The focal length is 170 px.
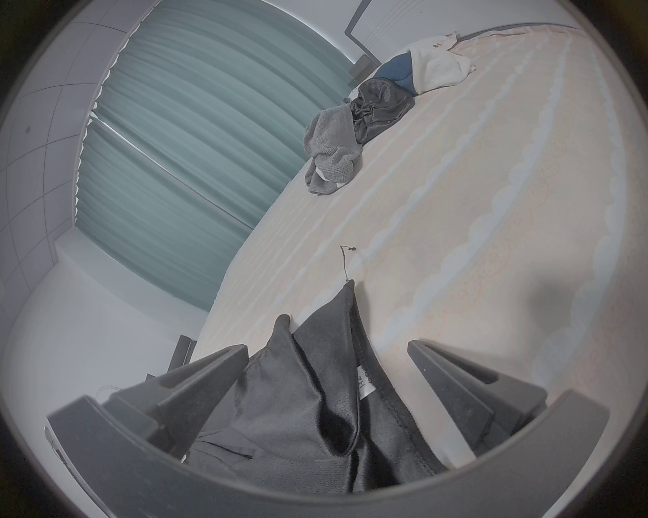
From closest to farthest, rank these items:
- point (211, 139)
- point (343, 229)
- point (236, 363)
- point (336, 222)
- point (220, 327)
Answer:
point (236, 363) < point (343, 229) < point (336, 222) < point (220, 327) < point (211, 139)

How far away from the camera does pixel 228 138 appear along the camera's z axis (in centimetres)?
113.8

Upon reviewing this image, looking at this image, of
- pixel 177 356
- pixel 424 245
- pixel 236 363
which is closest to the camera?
pixel 236 363

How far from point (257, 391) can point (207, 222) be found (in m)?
1.780

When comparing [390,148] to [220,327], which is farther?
[220,327]

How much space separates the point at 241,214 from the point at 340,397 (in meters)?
1.704

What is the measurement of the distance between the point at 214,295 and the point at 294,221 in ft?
7.084

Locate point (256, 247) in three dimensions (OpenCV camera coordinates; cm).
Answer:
(-27.7, -5.0, 69.6)

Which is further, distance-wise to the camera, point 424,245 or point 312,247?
point 312,247

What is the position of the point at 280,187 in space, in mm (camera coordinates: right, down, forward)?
(-381, -631, 1449)

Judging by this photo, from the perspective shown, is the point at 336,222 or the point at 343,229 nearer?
the point at 343,229

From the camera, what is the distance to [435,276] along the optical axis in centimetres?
10.2

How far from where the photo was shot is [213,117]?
100.7 cm

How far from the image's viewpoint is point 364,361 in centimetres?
10.5

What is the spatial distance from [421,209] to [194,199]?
1835 millimetres

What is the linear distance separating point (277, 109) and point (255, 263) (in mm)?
1316

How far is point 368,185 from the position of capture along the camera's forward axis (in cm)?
23.4

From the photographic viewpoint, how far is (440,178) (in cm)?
13.5

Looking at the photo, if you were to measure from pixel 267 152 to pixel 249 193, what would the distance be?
38.6cm

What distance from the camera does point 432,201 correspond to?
13.2 cm

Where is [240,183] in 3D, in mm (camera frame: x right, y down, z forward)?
(-724, -658, 1371)

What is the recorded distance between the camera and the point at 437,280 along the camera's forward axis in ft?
0.328

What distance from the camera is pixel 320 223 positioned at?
0.955 ft
